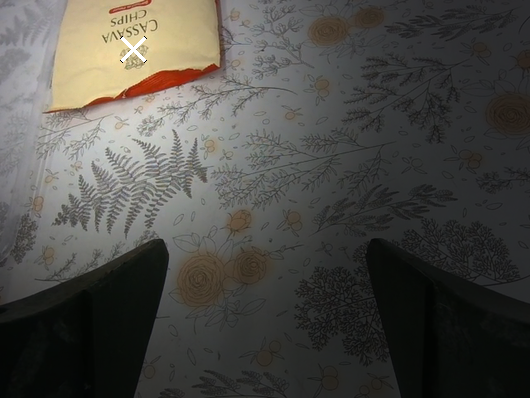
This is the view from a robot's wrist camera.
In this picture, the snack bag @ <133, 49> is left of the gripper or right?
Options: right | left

left

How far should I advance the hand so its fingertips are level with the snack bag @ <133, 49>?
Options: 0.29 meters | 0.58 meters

0.29 meters

